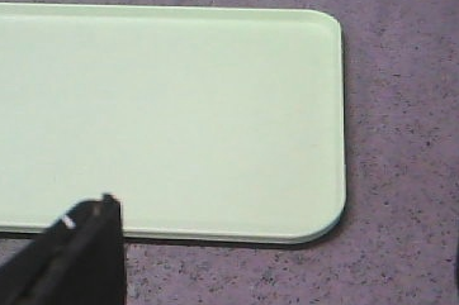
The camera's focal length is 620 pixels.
fingertips to the light green tray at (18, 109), forward component along the approach axis only (centimeters)? -> 33.1 centimeters.
to reach the light green tray do the jaws go right? Reply YES or NO. -> NO.
